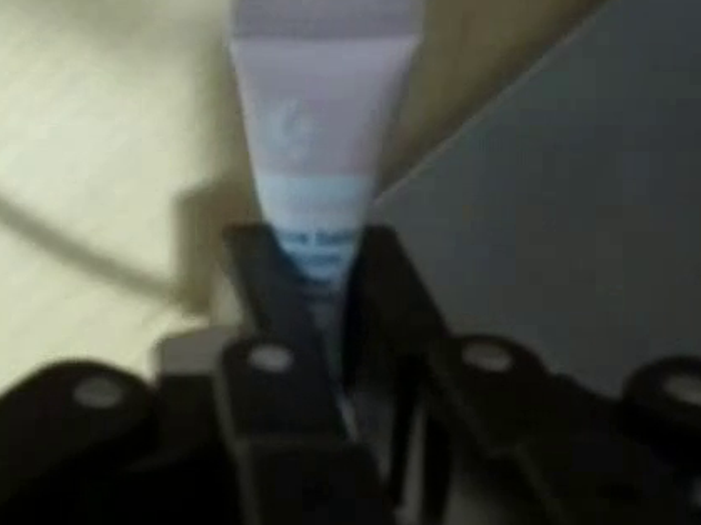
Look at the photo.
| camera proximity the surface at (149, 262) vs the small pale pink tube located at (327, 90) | the small pale pink tube located at (327, 90) |
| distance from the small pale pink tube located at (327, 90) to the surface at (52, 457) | 0.06 m |
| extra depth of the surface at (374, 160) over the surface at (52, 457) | 0.05 m |
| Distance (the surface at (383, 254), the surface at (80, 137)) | 0.08 m |
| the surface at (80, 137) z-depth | 0.22 m |
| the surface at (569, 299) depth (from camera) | 0.25 m |
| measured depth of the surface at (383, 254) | 0.16 m |
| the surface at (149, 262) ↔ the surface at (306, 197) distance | 0.09 m |
